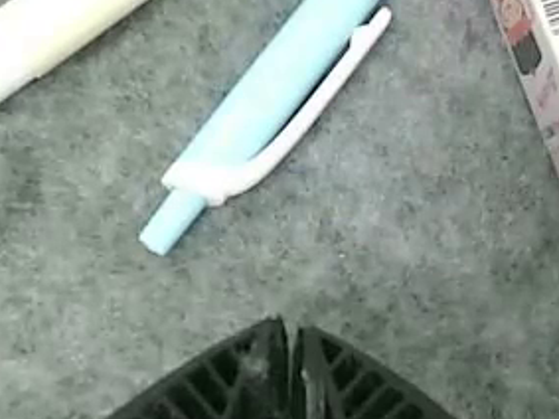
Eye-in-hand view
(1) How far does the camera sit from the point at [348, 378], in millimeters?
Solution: Close to 124 millimeters.
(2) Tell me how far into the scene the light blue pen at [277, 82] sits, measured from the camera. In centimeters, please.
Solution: Around 15.5 centimeters.
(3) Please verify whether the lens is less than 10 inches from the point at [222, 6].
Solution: Yes.
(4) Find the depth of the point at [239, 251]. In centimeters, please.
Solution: It's roughly 15.3 centimeters from the lens.
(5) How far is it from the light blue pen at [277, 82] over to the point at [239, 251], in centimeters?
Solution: I'd say 3.0 centimeters.
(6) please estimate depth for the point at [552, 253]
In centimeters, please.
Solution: Estimated at 16.0 centimeters.
